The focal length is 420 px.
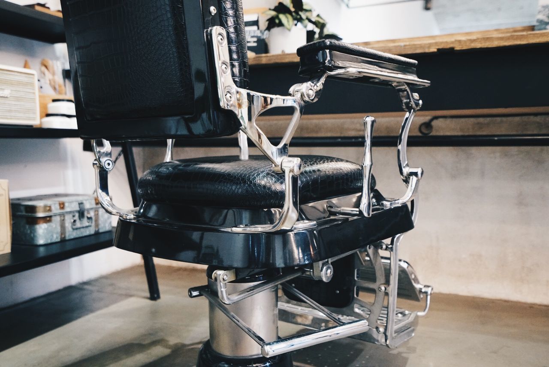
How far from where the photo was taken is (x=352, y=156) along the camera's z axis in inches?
84.8

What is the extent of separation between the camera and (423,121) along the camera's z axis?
2.02m

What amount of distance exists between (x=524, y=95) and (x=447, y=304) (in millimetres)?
1008

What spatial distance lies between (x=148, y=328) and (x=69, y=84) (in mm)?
1302

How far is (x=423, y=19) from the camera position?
209 centimetres

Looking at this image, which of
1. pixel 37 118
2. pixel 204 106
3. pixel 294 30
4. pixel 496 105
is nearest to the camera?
pixel 204 106

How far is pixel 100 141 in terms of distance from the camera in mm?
1257

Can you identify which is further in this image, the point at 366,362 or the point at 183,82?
the point at 366,362

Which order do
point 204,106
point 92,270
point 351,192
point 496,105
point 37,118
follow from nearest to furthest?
point 204,106
point 351,192
point 496,105
point 37,118
point 92,270

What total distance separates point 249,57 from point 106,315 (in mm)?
1226

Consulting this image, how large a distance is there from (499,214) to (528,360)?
28.9 inches

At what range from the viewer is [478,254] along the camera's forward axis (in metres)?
1.97

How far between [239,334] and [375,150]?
1376 mm

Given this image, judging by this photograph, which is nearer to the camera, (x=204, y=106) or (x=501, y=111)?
(x=204, y=106)

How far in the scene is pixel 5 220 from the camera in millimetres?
1576

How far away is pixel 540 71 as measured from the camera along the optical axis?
4.17ft

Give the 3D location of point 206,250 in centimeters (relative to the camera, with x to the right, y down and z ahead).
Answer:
(-12, 12, 75)

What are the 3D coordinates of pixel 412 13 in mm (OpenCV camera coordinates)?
(691, -847, 2109)

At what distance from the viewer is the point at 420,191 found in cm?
205

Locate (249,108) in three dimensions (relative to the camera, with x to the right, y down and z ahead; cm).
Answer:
(-4, -13, 76)

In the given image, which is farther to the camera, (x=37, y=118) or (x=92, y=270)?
(x=92, y=270)

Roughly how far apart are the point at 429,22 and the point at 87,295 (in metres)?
2.14

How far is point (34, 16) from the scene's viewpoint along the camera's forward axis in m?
1.54
